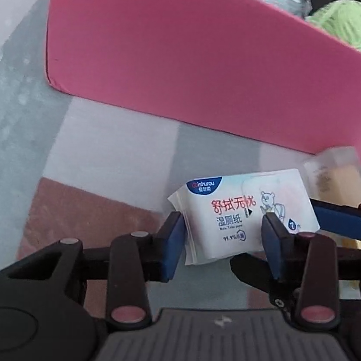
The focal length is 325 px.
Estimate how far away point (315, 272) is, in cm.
7.8
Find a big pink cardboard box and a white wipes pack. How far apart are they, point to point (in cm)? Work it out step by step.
Big pink cardboard box: at (218, 52), depth ≈ 15.1 cm
White wipes pack: at (244, 214), depth ≈ 15.4 cm
Difference across the image ≈ 7.9 cm
Depth difference = 15.4 - 15.1 = 0.3 cm
Total distance = √(difference across the image² + depth difference²) = √(7.9² + 0.3²) = 7.9 cm
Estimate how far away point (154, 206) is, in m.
0.180
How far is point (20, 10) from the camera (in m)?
0.186
